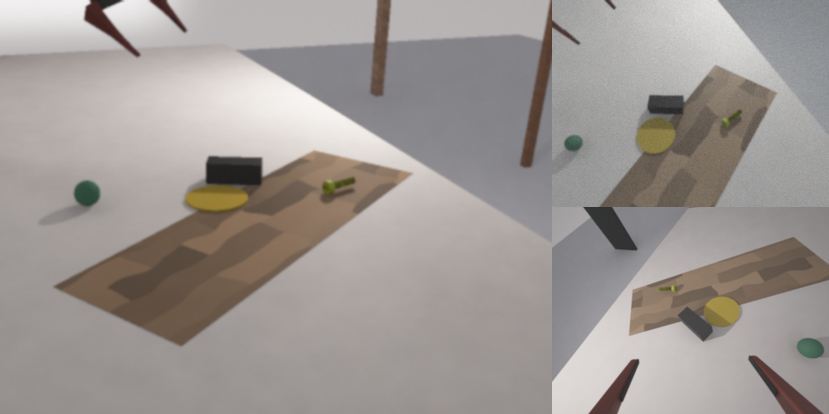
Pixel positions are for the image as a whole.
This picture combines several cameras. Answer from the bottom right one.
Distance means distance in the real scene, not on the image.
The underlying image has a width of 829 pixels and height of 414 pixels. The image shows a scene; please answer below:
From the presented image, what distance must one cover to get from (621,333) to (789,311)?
1.595 ft

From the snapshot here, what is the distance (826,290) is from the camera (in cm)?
35.0

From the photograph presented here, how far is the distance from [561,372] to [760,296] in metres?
0.643

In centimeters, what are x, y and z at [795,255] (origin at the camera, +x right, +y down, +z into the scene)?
(32.9, -17.3, 43.0)

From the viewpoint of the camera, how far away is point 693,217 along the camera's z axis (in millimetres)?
727

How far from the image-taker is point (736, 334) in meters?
0.340

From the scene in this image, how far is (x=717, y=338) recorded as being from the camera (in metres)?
0.345

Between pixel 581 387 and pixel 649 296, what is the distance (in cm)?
33.8

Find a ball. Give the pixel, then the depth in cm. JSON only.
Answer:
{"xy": [810, 348], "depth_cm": 26.0}

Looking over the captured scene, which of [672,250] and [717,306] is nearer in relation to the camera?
[717,306]

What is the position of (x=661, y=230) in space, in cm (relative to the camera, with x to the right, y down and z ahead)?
(-48.9, -133.8, 219.7)

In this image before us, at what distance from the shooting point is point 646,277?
21.49 inches

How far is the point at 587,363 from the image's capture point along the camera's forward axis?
15.37 inches

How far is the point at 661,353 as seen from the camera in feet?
1.169

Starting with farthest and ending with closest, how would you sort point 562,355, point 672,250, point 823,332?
point 562,355
point 672,250
point 823,332

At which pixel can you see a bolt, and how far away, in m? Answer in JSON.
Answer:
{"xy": [672, 288], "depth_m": 0.448}

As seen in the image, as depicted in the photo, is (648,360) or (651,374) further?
(648,360)

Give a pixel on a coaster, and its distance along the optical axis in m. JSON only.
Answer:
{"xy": [721, 312], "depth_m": 0.378}

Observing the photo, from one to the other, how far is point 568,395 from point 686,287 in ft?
1.542

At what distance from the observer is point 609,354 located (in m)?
0.389

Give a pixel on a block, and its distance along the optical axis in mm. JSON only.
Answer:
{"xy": [695, 324], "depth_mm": 339}
